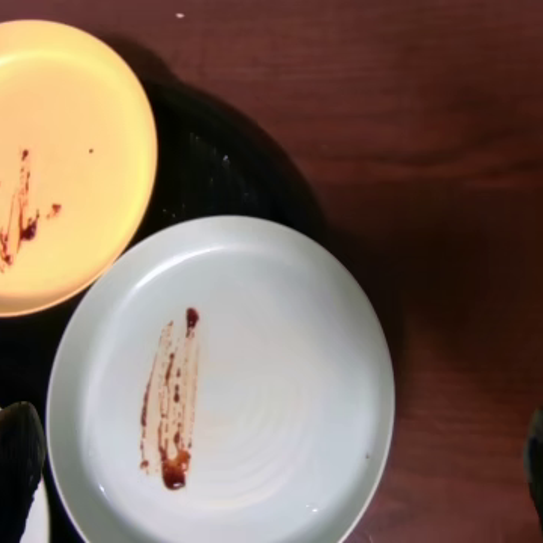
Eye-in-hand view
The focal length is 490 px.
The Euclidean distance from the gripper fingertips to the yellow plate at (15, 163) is 0.301 m.
